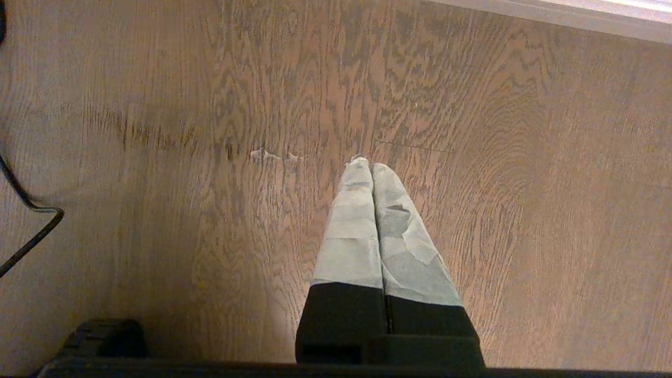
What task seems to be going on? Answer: None that's clear; nothing is being handled
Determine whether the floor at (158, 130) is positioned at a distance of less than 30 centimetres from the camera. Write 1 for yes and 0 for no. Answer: 0
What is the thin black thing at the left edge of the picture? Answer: Probably a black cable
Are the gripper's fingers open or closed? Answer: The gripper's fingers are closed, or very nearly so.
